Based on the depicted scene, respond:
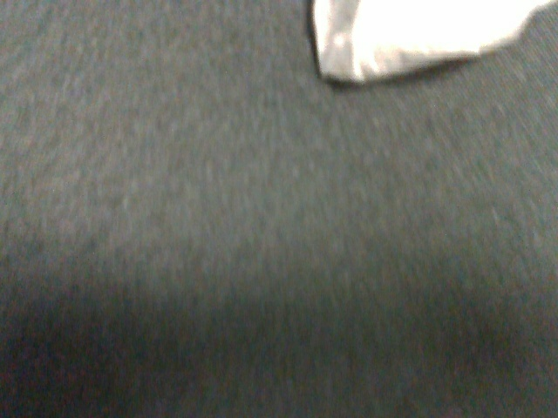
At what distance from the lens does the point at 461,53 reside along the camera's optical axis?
0.076 m

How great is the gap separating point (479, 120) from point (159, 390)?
0.217 feet

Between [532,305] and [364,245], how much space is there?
0.028 m

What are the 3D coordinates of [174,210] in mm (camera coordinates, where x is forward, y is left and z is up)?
(84, 17, 0)

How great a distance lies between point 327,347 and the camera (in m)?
0.084

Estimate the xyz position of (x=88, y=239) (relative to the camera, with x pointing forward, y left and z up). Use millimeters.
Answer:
(84, 30, -5)

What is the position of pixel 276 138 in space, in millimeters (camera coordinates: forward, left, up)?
(84, 1, 11)

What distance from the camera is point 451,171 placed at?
0.275ft

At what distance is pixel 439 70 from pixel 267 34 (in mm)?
28

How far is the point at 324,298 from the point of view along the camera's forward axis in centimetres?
8.4

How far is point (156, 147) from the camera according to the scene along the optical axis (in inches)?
3.32

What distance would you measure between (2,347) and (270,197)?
1.91 inches

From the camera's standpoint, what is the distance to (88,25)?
0.085 metres

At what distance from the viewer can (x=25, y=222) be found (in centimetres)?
8.4

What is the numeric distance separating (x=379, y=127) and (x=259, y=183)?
21 mm

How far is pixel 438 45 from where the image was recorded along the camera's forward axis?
75 millimetres

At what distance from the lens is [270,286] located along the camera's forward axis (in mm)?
84
